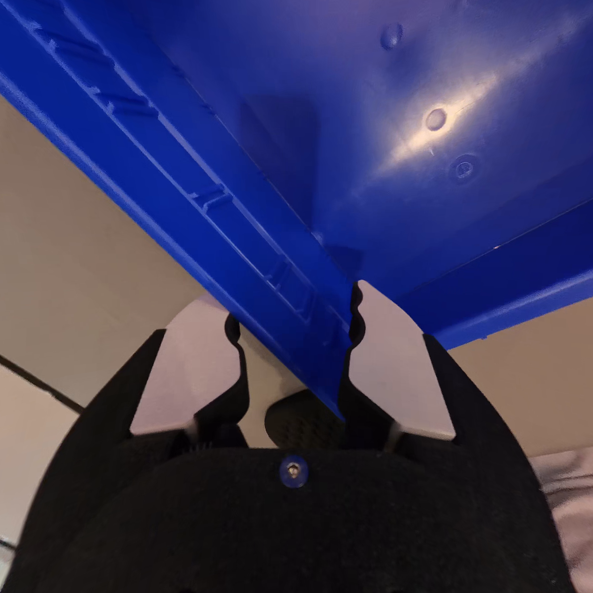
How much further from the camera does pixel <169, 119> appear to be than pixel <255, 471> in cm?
6.9
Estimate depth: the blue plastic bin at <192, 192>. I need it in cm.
10.8
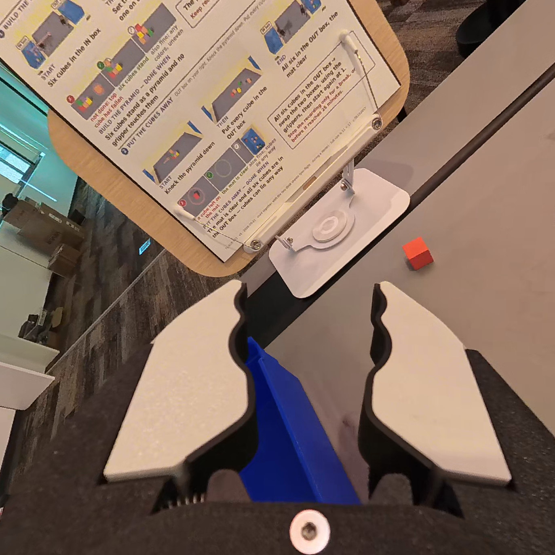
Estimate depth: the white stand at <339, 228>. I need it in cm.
50.7
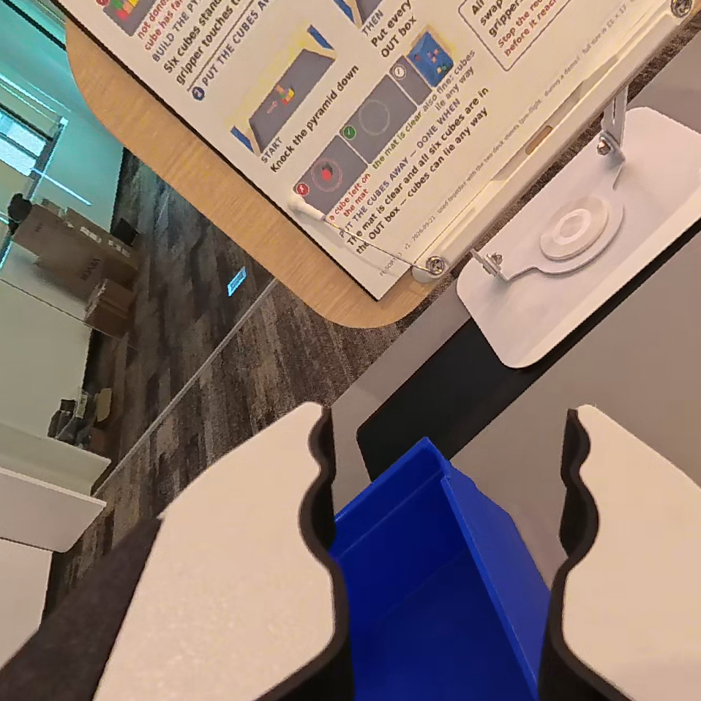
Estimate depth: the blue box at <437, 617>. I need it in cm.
40.0
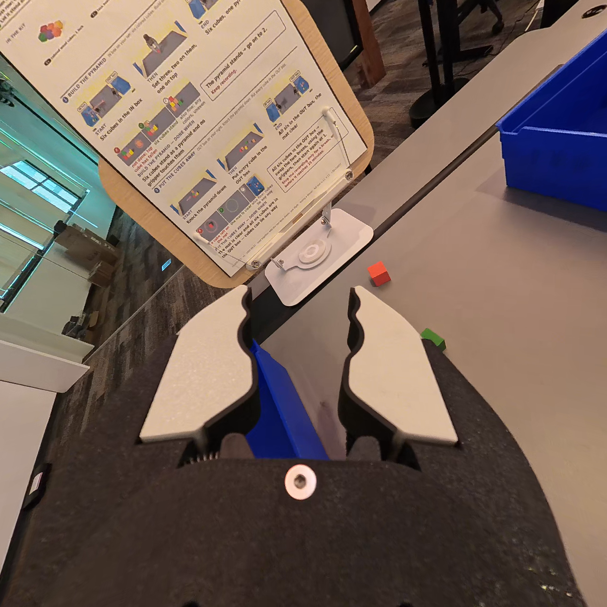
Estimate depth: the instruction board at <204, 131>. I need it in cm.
32.8
